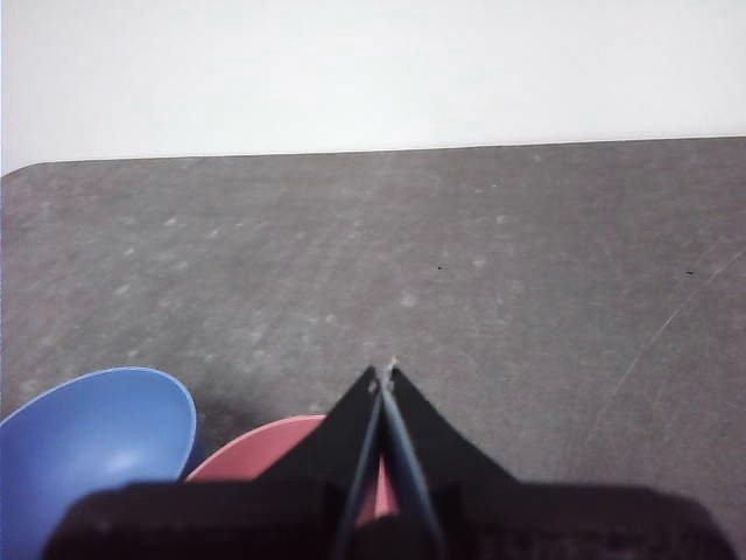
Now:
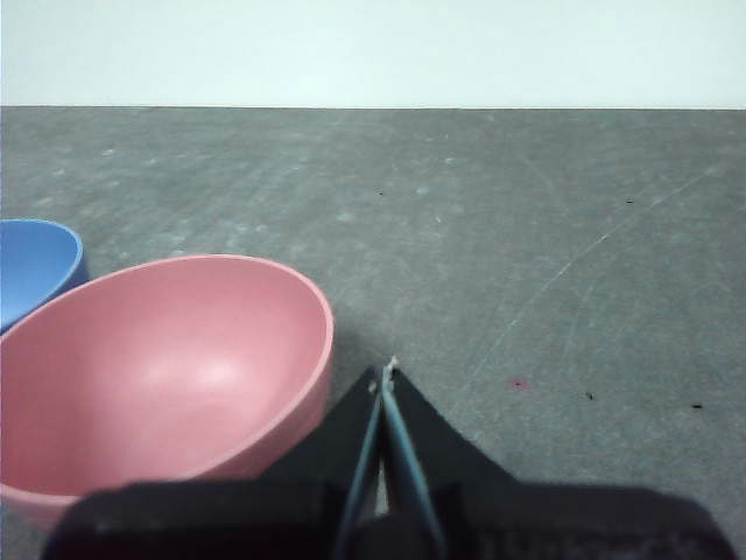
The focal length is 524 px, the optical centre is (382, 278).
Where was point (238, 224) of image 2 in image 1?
[308, 314]
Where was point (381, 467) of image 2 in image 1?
on the gripper
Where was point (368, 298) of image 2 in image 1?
[445, 407]
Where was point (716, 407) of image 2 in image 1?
out of view
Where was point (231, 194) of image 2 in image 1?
[295, 274]
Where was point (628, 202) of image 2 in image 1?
[688, 273]
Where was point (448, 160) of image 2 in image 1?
[500, 219]
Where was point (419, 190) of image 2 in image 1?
[476, 262]
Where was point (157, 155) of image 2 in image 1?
[218, 225]
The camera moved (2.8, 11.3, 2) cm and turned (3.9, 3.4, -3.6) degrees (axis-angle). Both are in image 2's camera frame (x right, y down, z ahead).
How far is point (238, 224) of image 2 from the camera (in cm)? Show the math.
In image 1: (308, 314)
Lens distortion: small
Corrected for the turn = (308, 314) rotated by (-3.9, -3.4, 3.6) degrees = (272, 345)
Parallax in y = 345 - 224 = 121 px
Pixels from centre = 345 - 278 = 67 px
Depth = (focal length * move down - pixels from centre * move ahead) / parallax = (524 * 11.3 - 67 * 2) / 121 = (5921.2 - 134) / 121 = 5787.2 / 121 = 47.8 cm
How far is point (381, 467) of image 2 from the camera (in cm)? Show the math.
In image 1: it moves with the camera, so can't triangulate
Depth by eye ~ 12.2 cm
